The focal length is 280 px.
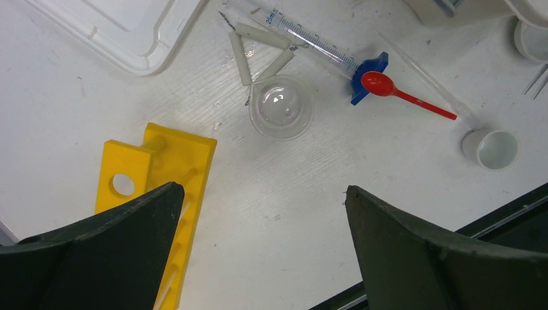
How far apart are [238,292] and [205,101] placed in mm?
251

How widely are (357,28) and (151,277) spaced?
29.1cm

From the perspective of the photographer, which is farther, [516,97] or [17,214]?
[17,214]

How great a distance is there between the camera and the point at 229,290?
370 millimetres

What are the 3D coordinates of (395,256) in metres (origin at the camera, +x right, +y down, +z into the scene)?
(0.039, 0.031, 0.089)

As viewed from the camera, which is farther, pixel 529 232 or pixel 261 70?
pixel 529 232

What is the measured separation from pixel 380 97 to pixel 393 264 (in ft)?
0.84

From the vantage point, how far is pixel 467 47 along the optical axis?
11.64 inches

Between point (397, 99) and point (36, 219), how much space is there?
455 mm

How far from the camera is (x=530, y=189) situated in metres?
0.34

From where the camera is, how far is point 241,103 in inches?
12.17

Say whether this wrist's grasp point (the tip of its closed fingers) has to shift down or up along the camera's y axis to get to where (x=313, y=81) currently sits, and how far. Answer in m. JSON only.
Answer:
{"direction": "up", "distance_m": 0.100}

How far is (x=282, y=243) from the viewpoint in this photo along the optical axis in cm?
35.3

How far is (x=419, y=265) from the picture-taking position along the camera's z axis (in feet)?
0.24

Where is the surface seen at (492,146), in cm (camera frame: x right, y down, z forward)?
(24.1, -1.3, 30.2)

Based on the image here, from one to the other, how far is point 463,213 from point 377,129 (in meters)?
0.16

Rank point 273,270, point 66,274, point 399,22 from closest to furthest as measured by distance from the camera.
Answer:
point 66,274 < point 399,22 < point 273,270

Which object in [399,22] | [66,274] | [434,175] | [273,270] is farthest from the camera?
[273,270]

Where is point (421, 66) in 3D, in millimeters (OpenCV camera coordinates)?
(162, -99, 300)

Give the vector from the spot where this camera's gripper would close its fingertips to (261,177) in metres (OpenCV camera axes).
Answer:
(-0.008, 0.005, 0.181)

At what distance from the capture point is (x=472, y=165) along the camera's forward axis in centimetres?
32.9

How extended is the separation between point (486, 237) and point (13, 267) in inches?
17.74

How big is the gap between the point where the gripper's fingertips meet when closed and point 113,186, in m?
0.16

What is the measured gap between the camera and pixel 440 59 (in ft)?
0.98

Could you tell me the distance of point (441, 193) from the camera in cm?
33.7

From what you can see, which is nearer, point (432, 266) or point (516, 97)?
point (432, 266)

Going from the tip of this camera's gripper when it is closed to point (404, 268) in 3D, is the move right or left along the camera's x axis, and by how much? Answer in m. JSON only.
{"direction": "right", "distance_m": 0.045}
